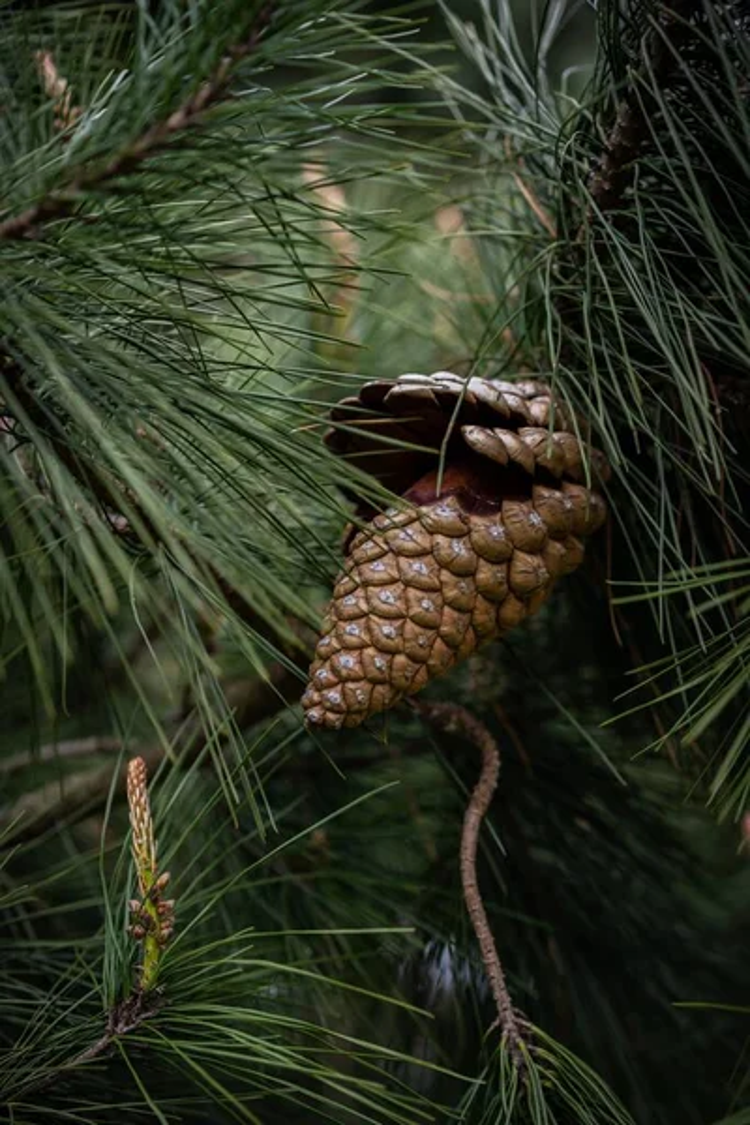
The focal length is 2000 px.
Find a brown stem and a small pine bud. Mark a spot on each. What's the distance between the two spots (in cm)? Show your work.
Brown stem: pixel (467, 863), depth ~ 63.0 cm
Small pine bud: pixel (141, 824), depth ~ 57.4 cm
Offset across the image ~ 9.8 cm
Depth offset = 63.0 - 57.4 = 5.6 cm
Distance = sqrt(offset across the image**2 + depth offset**2) = sqrt(9.8**2 + 5.6**2) = 11.3 cm
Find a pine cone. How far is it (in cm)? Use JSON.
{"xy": [449, 533], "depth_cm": 59.6}
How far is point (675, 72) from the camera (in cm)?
60.5
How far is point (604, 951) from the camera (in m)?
0.777
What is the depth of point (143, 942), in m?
0.590
